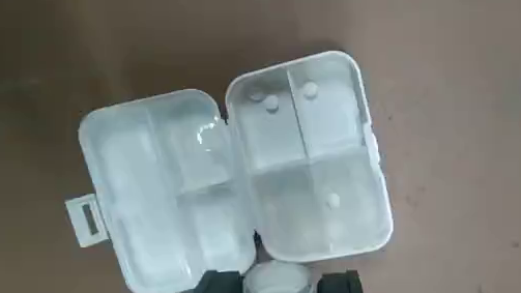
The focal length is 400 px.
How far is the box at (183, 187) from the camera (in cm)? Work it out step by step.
Actual size ~ 16.3 cm
Edge pixels: (68, 213), (377, 145)
Size in the image = sqrt((377 - 68)**2 + (213 - 145)**2) = 316 px
Depth = focal length * actual size / size in the image = 400 * 16.3 / 316 = 20.6 cm
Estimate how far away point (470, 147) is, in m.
0.235
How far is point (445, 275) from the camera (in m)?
0.248
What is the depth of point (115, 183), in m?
0.220
